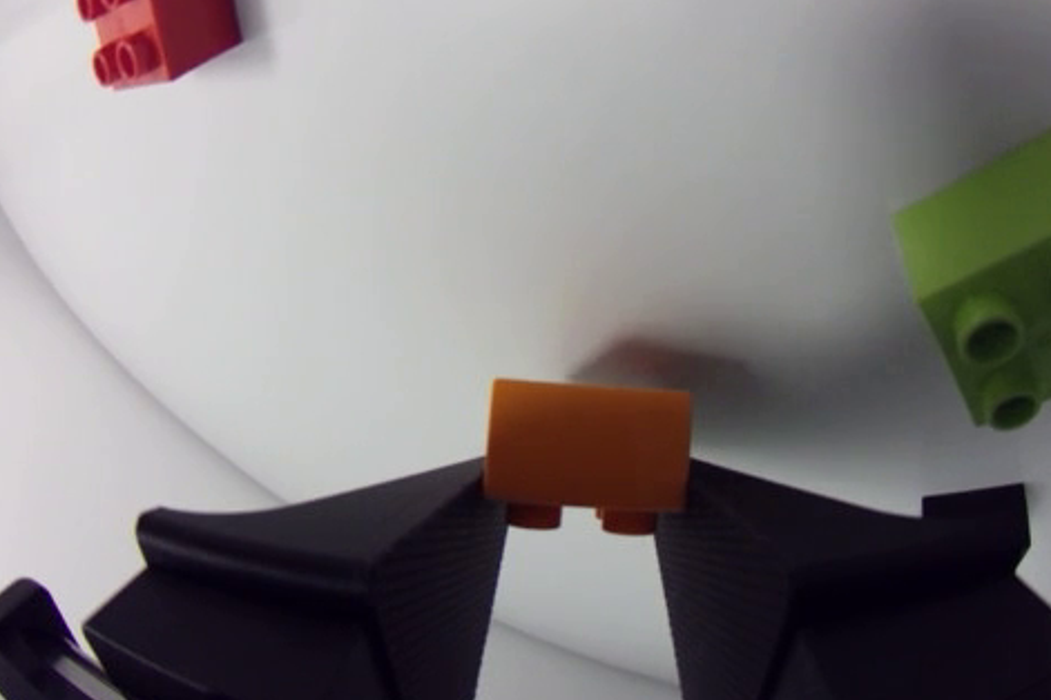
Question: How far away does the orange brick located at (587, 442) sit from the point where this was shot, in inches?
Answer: Close to 3in.

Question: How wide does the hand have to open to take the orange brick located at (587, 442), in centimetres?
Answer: 2cm wide.

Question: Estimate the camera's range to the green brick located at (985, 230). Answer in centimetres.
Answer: I'd say 5cm.

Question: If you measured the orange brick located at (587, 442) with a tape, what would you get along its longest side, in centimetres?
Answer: It comes to about 3cm.

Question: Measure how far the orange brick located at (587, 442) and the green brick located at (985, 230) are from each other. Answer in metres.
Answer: That's roughly 0.06m.

